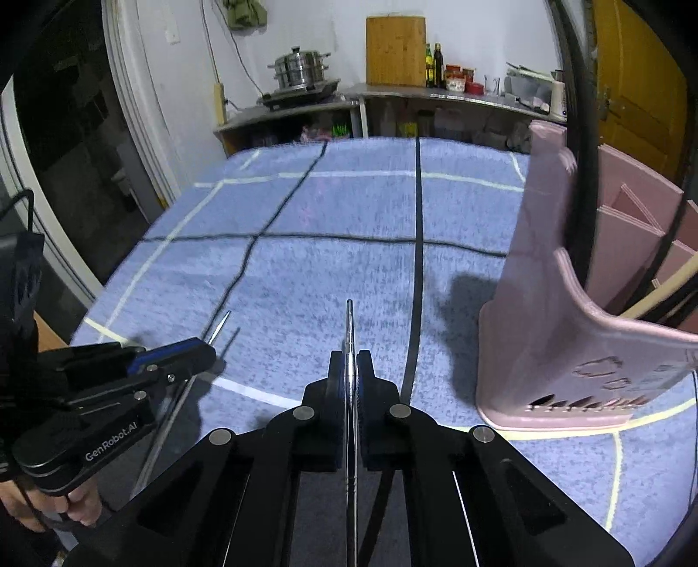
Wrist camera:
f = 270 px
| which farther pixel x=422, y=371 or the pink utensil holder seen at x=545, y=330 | Pixel x=422, y=371 |
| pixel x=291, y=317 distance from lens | 20.2 centimeters |
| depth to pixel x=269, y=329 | 19.7 centimeters |
